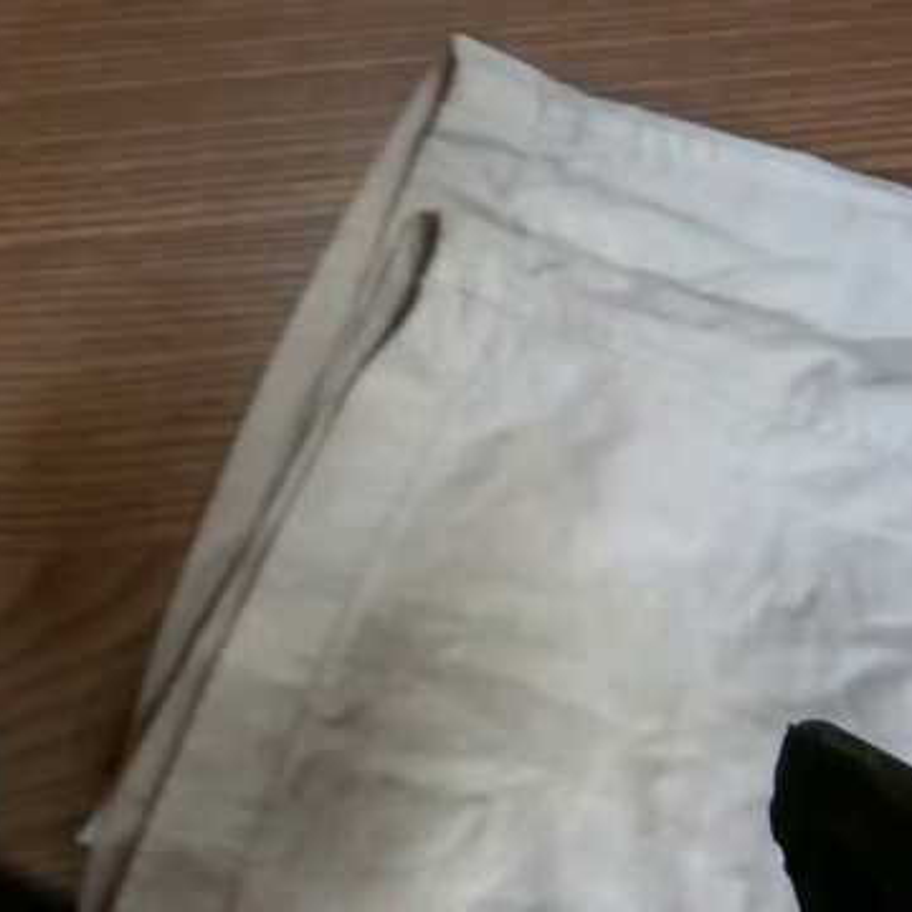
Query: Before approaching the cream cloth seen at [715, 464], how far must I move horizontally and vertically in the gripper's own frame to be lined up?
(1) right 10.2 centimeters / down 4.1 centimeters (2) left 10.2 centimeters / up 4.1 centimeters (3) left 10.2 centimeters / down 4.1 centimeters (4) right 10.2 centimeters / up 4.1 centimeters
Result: (1)
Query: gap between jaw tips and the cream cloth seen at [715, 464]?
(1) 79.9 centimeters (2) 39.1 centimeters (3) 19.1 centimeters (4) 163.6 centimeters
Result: (3)
